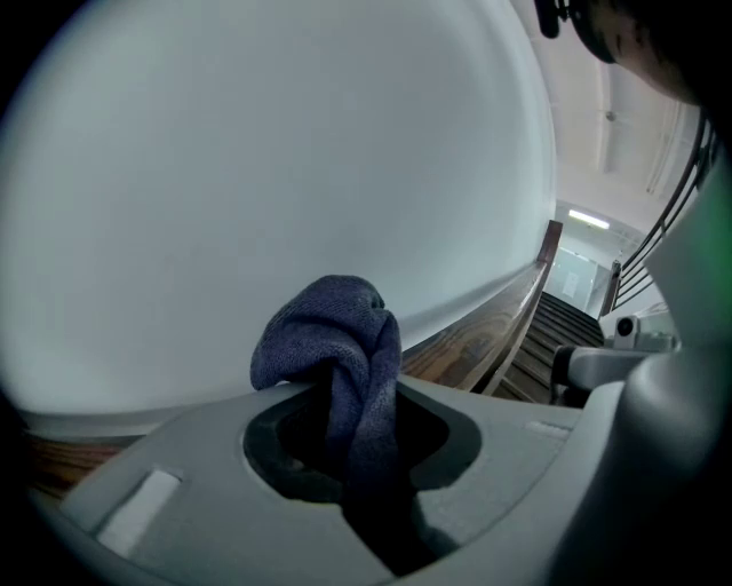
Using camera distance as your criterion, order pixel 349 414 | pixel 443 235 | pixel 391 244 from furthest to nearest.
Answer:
pixel 443 235, pixel 391 244, pixel 349 414

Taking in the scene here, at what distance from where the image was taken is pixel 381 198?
0.11 m

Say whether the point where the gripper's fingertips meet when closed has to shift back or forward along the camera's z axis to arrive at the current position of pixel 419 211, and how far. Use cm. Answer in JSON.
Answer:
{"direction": "forward", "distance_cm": 2.8}

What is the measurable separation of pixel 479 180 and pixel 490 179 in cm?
3.9

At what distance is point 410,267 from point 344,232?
7.6cm

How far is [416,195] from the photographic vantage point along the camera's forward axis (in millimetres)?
129

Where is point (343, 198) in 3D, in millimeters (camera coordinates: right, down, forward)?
(-14, -57, 98)

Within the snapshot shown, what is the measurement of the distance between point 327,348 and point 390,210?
0.341ft

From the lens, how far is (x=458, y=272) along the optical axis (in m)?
0.22

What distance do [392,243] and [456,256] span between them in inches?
4.56

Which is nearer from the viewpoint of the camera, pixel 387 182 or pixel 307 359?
pixel 307 359

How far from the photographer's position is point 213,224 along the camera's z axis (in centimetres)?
6.5

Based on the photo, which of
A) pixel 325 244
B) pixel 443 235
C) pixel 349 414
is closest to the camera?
pixel 349 414

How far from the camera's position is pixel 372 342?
3.63 inches

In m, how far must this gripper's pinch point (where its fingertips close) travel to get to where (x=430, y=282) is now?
0.12

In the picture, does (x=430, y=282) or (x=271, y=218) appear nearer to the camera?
(x=271, y=218)

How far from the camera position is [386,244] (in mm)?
132

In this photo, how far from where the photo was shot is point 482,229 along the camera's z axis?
0.22 m

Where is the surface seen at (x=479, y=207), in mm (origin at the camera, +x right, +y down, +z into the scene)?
(153, -114, 196)

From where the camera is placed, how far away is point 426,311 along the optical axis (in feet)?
0.67

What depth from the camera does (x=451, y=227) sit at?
0.568ft

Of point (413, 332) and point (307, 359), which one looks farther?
point (413, 332)

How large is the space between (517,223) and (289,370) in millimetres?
536

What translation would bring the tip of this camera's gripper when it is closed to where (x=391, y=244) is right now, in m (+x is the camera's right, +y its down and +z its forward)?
(0.012, -0.092, 0.025)

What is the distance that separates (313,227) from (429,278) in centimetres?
13.6

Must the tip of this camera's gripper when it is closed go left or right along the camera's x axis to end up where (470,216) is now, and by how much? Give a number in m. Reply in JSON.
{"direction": "right", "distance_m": 0.124}

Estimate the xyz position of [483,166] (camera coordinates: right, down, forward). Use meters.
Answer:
(0.151, -0.162, 0.169)
